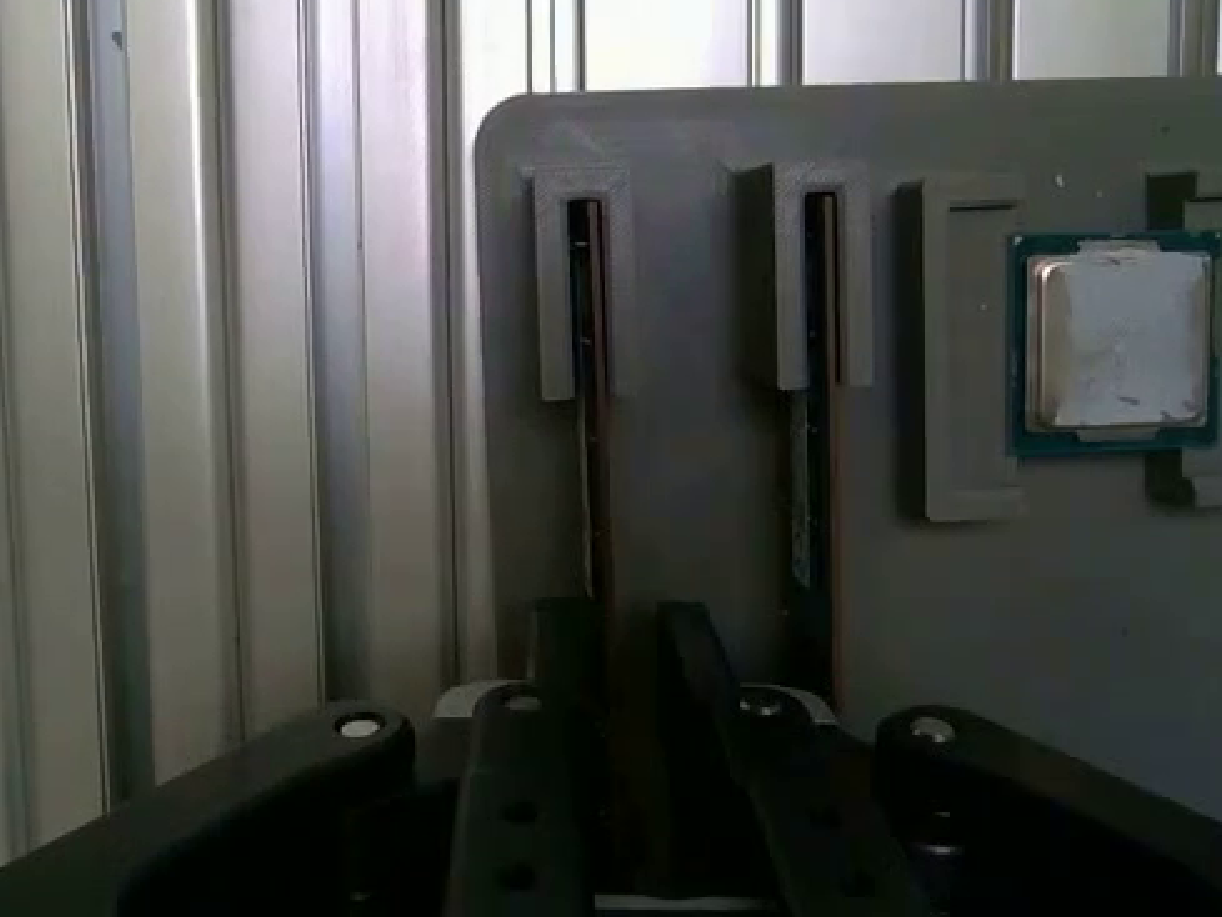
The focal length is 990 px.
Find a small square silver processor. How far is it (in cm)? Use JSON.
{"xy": [1118, 311], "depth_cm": 16.3}
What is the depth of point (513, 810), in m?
0.092
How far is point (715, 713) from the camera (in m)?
0.114
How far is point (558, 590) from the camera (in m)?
0.171
